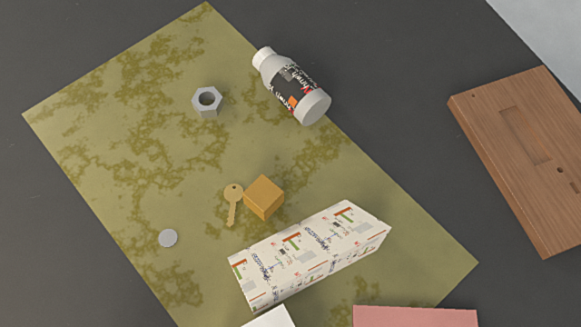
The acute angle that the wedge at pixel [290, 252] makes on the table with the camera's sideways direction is 27°.
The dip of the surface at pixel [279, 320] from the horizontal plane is 0°.
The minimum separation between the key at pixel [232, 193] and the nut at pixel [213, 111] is 0.091m.
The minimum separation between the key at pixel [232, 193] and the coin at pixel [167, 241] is 0.052m.
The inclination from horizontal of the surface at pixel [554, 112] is 0°.
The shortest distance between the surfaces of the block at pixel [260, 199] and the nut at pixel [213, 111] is 0.104m.
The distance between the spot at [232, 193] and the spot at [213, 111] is 0.104m.
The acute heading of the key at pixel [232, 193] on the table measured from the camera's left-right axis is 85°.
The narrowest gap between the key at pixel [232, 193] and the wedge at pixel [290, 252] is 0.029m.
